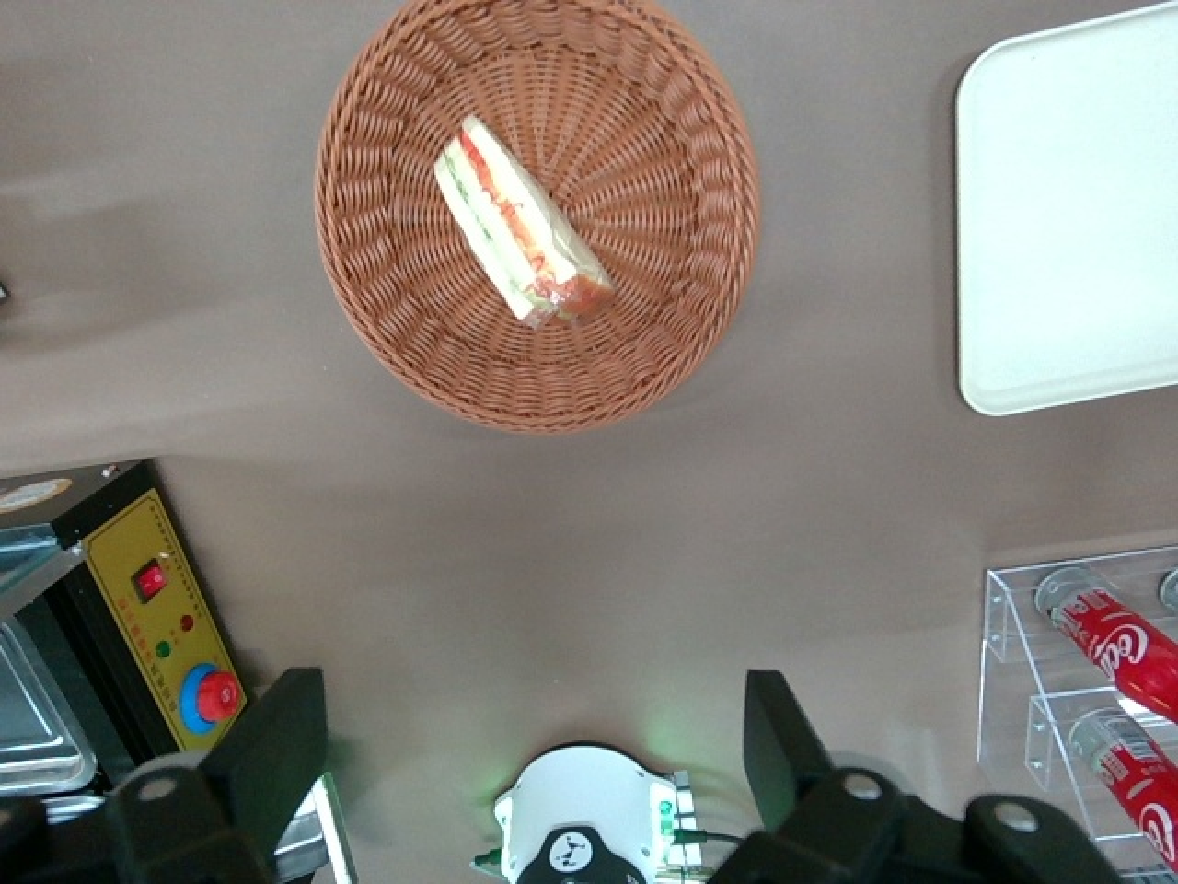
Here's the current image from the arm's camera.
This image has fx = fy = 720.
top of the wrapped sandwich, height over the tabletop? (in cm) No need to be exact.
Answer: It reaches 13 cm.
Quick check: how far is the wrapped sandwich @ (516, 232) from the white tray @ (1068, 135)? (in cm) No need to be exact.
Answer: The distance is about 39 cm.
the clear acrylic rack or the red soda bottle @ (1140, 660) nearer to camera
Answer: Going with the red soda bottle.
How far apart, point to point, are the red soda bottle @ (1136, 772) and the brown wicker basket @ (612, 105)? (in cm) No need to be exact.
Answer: roughly 61 cm
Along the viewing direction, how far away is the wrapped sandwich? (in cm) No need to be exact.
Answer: The depth is 43 cm.
